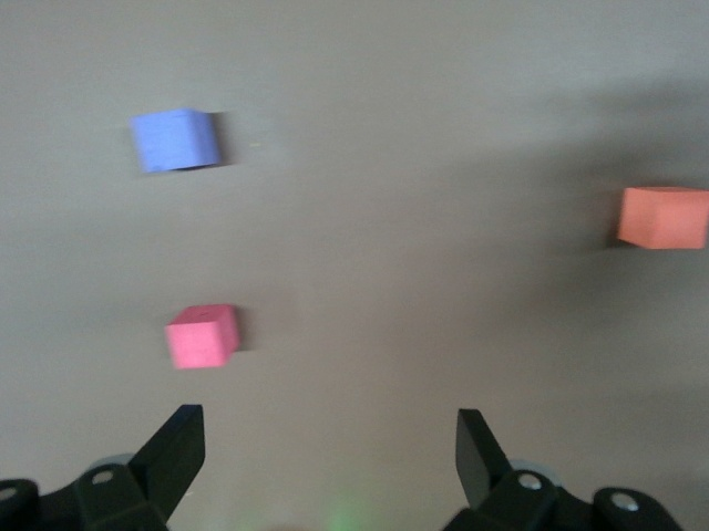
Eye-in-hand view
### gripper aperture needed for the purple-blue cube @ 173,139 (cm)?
Roughly 6.1 cm.

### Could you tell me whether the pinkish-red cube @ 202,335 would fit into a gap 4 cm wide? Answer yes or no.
No.

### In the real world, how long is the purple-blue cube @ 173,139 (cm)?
Roughly 8.8 cm at its longest.

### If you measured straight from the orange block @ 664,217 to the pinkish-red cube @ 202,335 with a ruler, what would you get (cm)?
They're about 53.7 cm apart.

